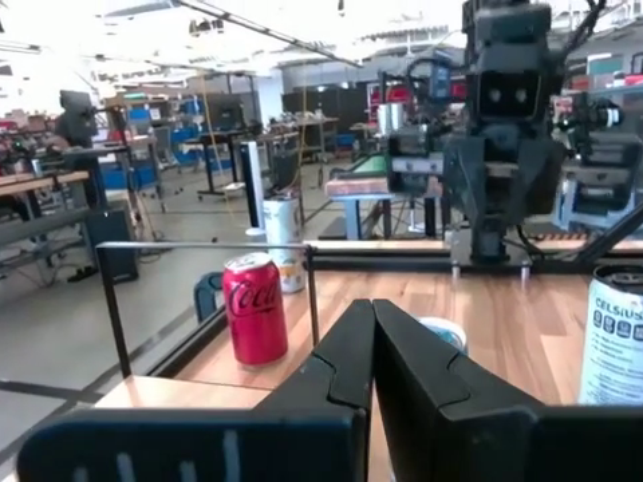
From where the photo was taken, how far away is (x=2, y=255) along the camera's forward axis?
3742 millimetres

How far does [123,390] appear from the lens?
0.404 metres

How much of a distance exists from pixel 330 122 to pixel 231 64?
1326 mm

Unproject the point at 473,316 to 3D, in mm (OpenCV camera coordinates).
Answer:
(205, 102, 578)

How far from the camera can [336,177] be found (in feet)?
6.342

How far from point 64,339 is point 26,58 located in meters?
3.473

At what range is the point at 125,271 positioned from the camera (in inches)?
139.76

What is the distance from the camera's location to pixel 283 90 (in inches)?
198.68

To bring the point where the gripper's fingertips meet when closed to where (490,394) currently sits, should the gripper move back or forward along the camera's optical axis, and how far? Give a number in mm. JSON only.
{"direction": "back", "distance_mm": 50}

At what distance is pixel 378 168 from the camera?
210.2cm

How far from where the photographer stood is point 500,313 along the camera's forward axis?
1.883 ft

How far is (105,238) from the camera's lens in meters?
3.511

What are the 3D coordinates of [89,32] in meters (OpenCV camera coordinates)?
(-2.475, -2.222, 4.678)

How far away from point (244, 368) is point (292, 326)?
113 mm

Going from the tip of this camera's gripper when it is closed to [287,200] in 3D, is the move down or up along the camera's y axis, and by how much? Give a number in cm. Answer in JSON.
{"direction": "up", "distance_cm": 8.3}

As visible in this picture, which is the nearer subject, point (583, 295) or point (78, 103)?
point (583, 295)

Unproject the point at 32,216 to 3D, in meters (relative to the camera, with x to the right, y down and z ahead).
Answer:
(-2.354, -0.203, 3.585)

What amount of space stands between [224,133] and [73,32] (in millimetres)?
1838

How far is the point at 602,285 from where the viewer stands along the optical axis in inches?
10.81

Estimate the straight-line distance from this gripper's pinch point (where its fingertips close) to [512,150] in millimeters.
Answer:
266

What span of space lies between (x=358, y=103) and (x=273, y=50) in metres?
1.141

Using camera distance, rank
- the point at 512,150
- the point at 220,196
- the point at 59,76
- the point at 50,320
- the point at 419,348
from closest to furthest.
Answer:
the point at 419,348 < the point at 512,150 < the point at 50,320 < the point at 59,76 < the point at 220,196

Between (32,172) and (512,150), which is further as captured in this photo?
(32,172)

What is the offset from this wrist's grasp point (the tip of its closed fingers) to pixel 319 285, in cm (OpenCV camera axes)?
(-1.6, 5.6, 62.5)

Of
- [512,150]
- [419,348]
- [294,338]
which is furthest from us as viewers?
[294,338]

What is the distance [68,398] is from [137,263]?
5.966 ft

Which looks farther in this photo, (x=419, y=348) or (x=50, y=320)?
(x=50, y=320)
